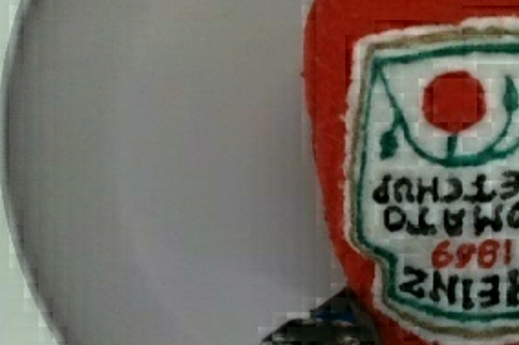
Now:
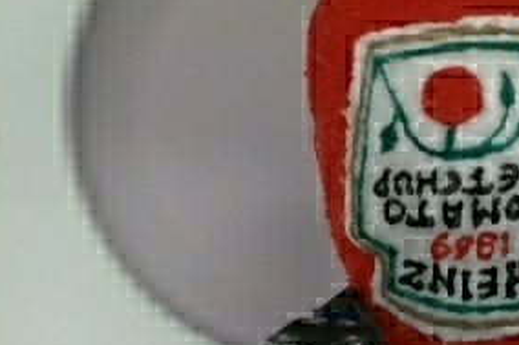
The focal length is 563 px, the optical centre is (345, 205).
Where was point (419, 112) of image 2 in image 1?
moved
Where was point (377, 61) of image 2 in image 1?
moved
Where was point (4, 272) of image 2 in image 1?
out of view
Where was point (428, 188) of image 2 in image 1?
moved
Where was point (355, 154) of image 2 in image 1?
moved
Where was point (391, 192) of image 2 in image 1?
moved
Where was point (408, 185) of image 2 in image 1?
moved
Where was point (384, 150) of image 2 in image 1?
moved
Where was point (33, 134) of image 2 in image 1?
out of view
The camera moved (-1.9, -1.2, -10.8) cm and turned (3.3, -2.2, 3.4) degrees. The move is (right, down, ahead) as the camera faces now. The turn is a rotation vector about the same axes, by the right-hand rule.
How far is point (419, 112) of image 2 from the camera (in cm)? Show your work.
In image 1: it moved, so can't triangulate
Depth by eye ≈ 14.4 cm
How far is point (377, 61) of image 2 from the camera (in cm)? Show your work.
In image 1: it moved, so can't triangulate
Depth by eye ≈ 14.5 cm
